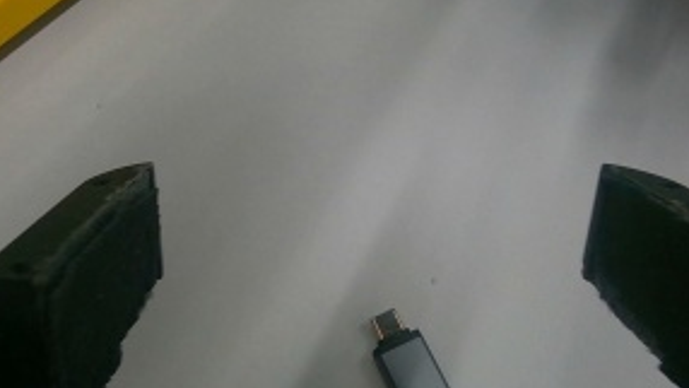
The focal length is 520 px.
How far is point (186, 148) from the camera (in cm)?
17.8
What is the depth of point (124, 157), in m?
0.172
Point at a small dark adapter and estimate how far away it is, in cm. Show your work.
Position in the image: (403, 357)
Edges: (381, 371), (426, 348)
Size in pixels = √((426 − 381)² + (371 − 348)²) = 51 px
Actual size ≈ 1.4 cm
Depth = focal length × actual size / size in pixels = 520 × 1.4 / 51 = 14.3 cm
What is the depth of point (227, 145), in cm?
18.0
